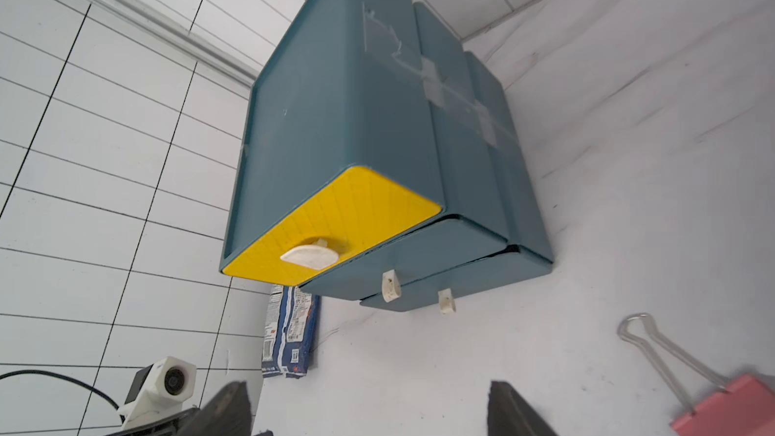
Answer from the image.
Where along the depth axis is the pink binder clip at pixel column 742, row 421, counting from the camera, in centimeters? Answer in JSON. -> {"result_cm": 18.1}
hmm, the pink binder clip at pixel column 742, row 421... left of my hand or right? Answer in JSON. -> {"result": "right"}
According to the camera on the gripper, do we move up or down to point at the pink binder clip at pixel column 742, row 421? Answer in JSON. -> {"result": "down"}
